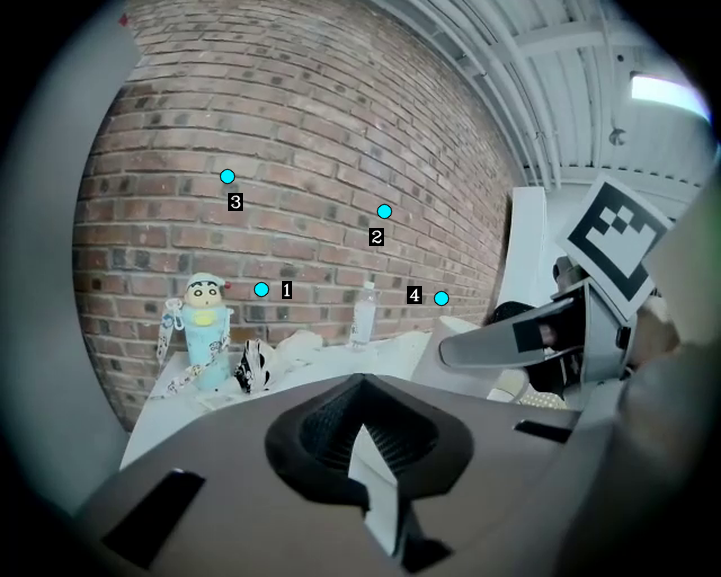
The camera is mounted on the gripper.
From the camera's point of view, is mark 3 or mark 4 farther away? Mark 4.
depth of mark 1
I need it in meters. 0.392 m.
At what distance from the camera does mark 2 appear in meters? 0.517 m.
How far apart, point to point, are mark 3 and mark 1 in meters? 0.285 m.
